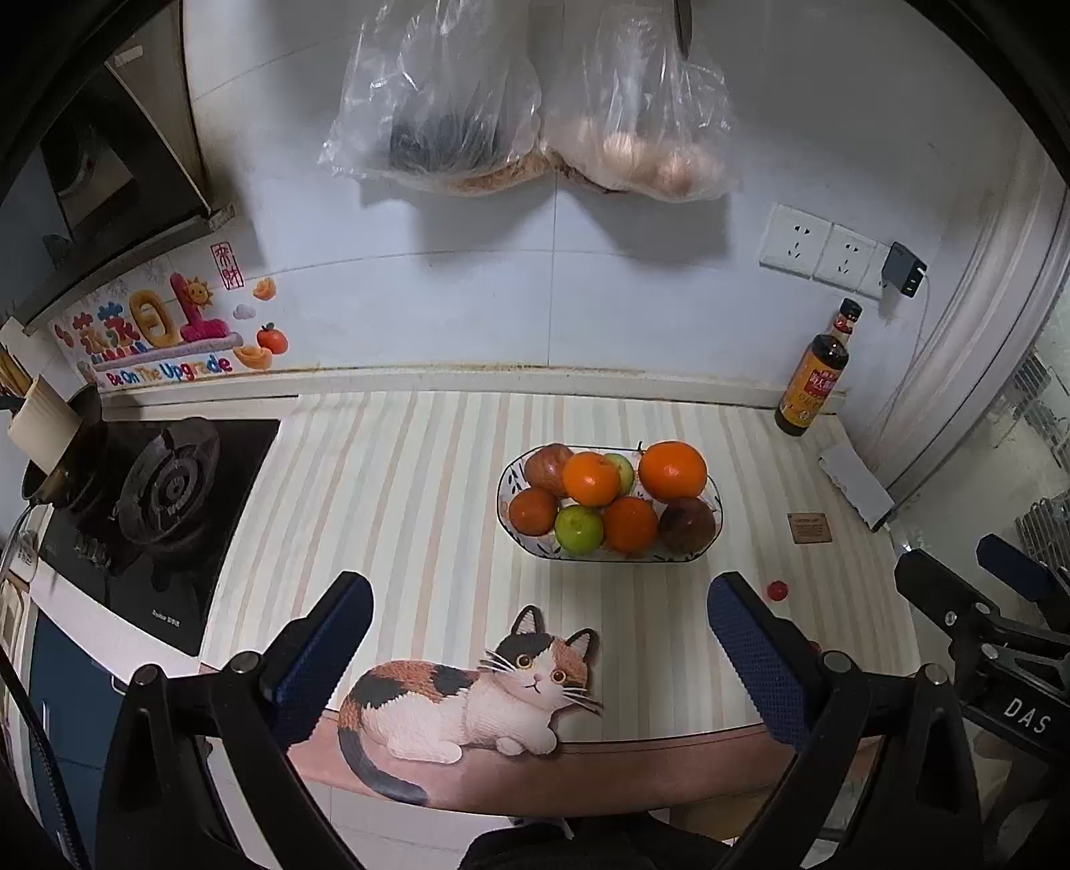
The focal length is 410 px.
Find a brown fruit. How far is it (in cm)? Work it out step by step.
Location: (544, 469)
Opposite edges: (544, 489), (551, 443)
Apparent size = √((551 − 544)² + (489 − 443)²) = 47 px
True size ≈ 5.2 cm
Depth = focal length × true size ÷ apparent size = 410 × 5.2 ÷ 47 = 45.4 cm
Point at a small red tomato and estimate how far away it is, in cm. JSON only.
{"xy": [269, 336], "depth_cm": 53.6}
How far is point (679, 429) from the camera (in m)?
0.584
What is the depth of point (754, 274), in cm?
44.4
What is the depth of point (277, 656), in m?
0.066
